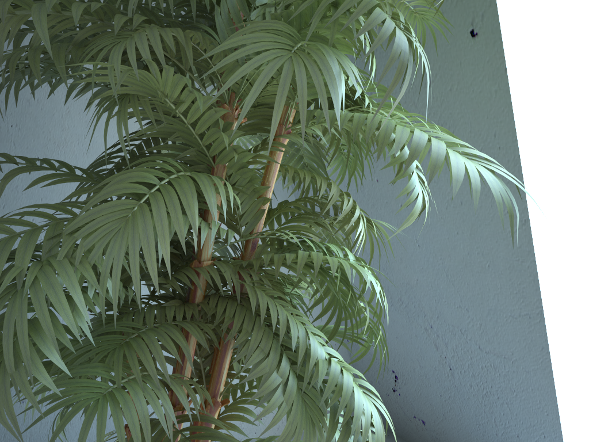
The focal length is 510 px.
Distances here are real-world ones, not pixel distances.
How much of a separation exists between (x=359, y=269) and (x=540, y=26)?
1.08 metres

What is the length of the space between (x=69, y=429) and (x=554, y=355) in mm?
1719

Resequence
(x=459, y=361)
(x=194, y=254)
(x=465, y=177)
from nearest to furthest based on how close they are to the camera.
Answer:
(x=194, y=254) < (x=465, y=177) < (x=459, y=361)

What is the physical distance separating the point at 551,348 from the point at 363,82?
1158 mm

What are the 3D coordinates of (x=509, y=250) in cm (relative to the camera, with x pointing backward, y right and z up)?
(-161, 68, -9)

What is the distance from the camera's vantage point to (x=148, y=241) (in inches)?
23.6

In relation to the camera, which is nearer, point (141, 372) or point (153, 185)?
point (141, 372)

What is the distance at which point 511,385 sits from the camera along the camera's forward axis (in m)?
1.91

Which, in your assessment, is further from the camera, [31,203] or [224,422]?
[31,203]

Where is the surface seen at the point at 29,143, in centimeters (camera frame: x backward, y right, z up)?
(-166, -86, 25)

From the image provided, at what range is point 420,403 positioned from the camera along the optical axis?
2.43 m

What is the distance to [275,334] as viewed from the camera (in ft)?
2.67

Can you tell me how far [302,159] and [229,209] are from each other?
12.9 inches

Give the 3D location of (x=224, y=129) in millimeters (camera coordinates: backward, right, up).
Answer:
(-787, -109, 142)

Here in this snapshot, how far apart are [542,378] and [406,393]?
0.83 metres

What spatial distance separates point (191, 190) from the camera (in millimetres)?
677

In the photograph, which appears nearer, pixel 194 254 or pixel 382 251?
pixel 194 254

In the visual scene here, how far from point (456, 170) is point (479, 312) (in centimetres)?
143

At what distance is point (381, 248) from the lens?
208cm

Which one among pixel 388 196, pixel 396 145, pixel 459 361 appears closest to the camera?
pixel 396 145

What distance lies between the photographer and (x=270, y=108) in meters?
1.00

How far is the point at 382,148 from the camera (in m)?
0.63

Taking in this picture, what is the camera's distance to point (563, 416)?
1.82 m
